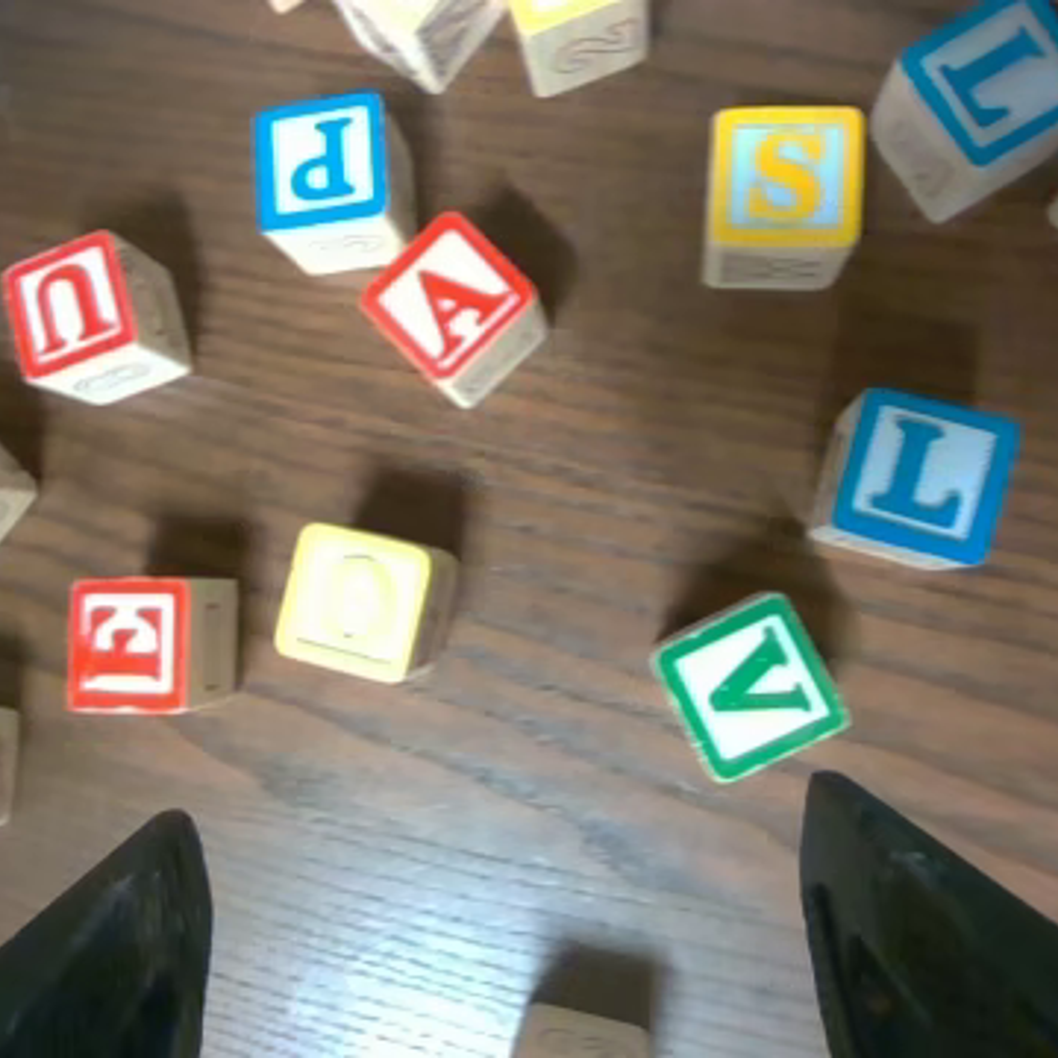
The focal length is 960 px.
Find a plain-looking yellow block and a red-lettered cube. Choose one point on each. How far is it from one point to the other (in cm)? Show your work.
Plain-looking yellow block: at (371, 583), depth ≈ 20.7 cm
Red-lettered cube: at (154, 621), depth ≈ 21.6 cm
Offset across the image ≈ 5.1 cm
Depth offset = 21.6 − 20.7 = 0.9 cm
Straight-line distance = √(offset across the image² + depth offset²) = √(5.1² + 0.9²) = 5.2 cm
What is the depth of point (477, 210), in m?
0.240
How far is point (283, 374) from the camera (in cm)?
24.7
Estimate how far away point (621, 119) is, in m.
0.235
